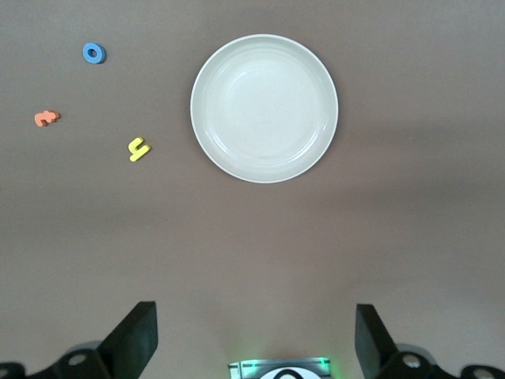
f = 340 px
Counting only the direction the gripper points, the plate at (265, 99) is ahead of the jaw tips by 13in.
